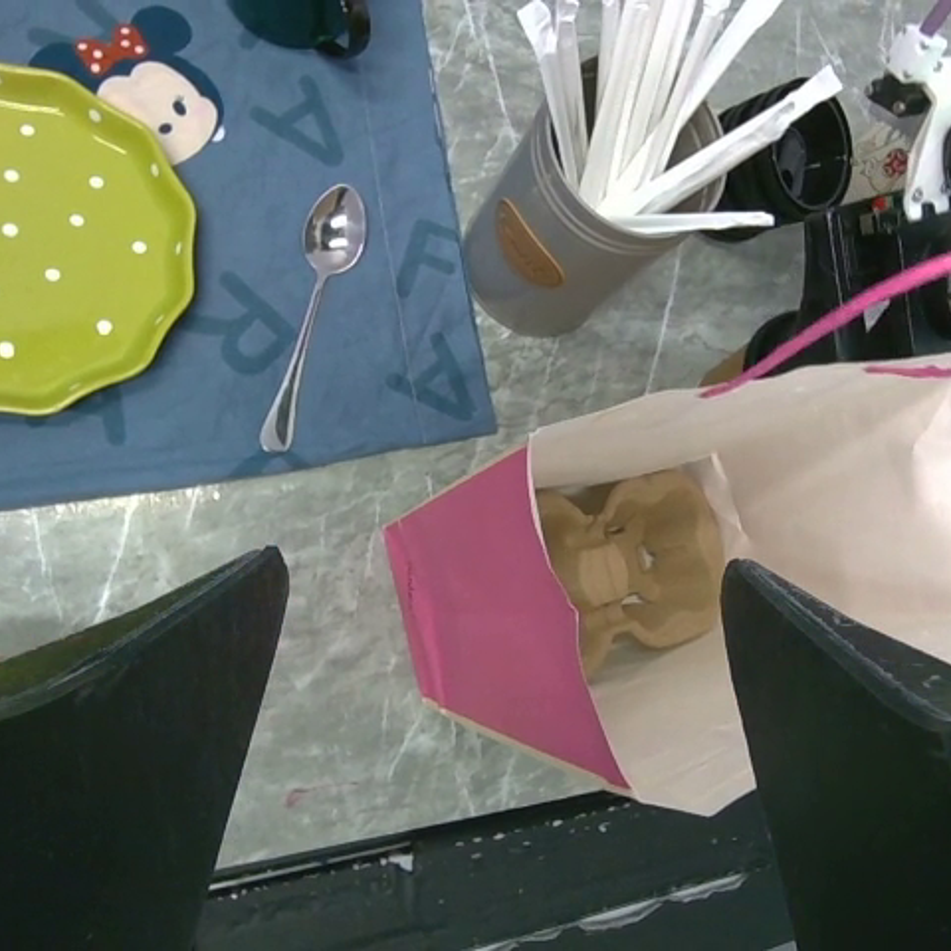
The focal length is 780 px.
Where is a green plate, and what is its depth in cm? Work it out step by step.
Position in the image: (48, 232)
Opposite edges: (48, 72), (48, 413)
Apparent size = 413 - 72 = 341 px
True size ~ 19.1 cm
Distance from the camera = focal length * true size / apparent size = 780 * 19.1 / 341 = 43.7 cm
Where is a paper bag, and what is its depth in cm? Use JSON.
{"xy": [906, 500], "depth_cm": 35.9}
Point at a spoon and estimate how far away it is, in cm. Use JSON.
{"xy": [333, 236], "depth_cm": 46.8}
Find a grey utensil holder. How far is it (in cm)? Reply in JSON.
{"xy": [545, 258], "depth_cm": 43.0}
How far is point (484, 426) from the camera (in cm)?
50.4
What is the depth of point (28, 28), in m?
0.439
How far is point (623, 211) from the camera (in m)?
0.437
